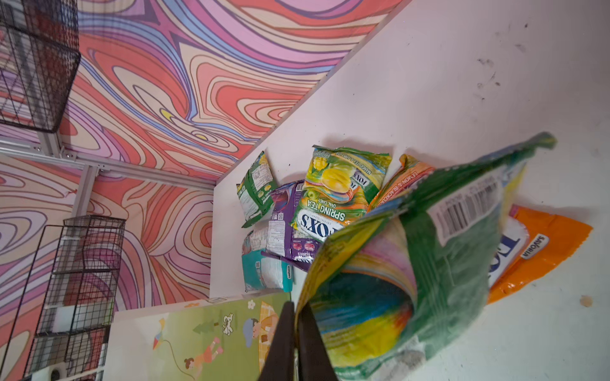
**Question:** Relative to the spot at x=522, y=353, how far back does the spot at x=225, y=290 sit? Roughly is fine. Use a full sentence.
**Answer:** Along the optical axis, the spot at x=225, y=290 is offset behind the spot at x=522, y=353 by 454 millimeters.

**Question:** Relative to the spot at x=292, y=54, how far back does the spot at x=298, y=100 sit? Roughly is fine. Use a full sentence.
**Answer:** Along the optical axis, the spot at x=298, y=100 is offset behind the spot at x=292, y=54 by 107 millimeters.

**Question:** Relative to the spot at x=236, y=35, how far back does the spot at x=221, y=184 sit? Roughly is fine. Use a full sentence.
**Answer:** Along the optical axis, the spot at x=221, y=184 is offset behind the spot at x=236, y=35 by 407 millimeters.

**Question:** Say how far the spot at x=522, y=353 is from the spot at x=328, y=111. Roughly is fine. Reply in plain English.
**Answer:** Straight-line distance, the spot at x=522, y=353 to the spot at x=328, y=111: 391 millimeters.

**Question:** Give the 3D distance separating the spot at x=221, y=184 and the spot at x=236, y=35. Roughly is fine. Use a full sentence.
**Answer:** The distance from the spot at x=221, y=184 to the spot at x=236, y=35 is 504 millimeters.

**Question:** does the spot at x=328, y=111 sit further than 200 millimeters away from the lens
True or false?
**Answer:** True.

